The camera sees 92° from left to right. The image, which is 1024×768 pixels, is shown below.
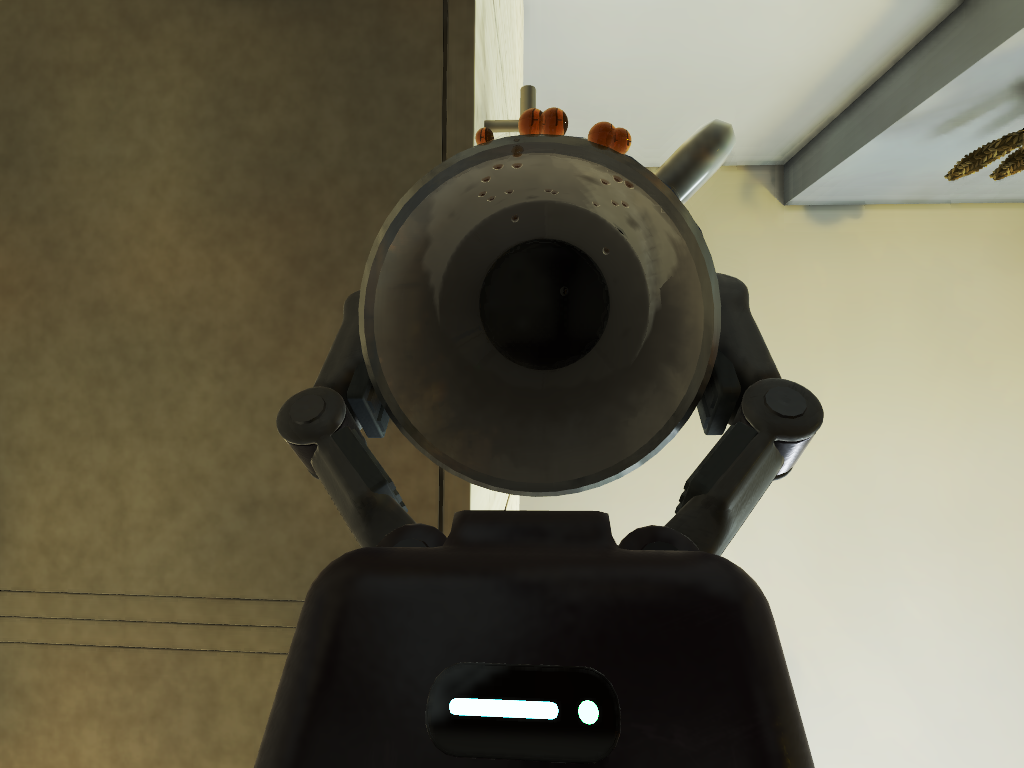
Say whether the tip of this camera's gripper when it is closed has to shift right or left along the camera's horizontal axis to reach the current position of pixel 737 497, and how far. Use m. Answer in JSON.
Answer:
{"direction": "right", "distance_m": 0.029}

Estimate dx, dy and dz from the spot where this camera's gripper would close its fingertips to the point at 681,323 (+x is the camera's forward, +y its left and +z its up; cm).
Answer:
(-1.6, -2.9, -0.5)

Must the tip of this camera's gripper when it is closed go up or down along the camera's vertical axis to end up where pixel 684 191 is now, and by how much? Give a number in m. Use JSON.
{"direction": "up", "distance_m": 0.018}

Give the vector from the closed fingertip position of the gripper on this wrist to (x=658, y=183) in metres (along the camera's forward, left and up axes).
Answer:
(-0.034, -0.018, 0.017)

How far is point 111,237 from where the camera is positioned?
1.005 ft

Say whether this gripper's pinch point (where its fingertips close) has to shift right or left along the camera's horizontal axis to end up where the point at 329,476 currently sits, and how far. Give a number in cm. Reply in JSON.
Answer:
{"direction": "left", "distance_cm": 3.9}

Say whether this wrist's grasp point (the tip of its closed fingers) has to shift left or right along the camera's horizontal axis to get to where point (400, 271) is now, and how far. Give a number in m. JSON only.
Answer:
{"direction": "left", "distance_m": 0.030}

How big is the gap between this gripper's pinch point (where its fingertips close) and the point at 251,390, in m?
0.246

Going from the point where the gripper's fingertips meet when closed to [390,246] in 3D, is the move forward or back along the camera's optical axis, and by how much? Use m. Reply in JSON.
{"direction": "back", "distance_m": 0.026}

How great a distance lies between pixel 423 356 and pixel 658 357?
5.6cm

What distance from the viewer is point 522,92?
1.119 ft

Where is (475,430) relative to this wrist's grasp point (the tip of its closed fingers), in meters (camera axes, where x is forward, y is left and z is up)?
(-0.001, 0.015, -0.028)

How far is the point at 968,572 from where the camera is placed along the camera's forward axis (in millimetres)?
1659

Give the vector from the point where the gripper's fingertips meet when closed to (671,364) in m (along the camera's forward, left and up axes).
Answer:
(-0.013, -0.027, -0.013)

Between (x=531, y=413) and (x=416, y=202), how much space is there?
6.7cm

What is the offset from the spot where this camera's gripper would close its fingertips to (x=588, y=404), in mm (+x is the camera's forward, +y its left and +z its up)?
(16, -14, -23)

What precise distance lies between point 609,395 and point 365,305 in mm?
67

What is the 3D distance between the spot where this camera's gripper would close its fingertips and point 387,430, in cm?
20.0

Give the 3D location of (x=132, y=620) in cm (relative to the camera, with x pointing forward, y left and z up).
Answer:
(30.5, 23.3, -14.5)

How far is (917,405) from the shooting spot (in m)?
1.670
